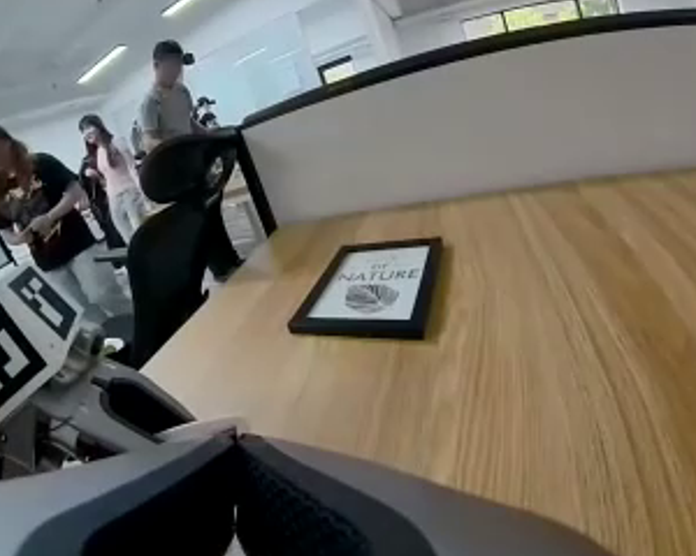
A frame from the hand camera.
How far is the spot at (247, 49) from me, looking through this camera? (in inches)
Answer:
180.0 inches
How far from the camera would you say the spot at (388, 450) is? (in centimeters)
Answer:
25.1 centimeters
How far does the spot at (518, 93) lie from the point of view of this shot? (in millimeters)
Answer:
565 millimeters
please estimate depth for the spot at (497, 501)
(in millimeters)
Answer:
202 millimeters
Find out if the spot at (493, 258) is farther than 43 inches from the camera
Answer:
no
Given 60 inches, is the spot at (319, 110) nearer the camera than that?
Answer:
yes
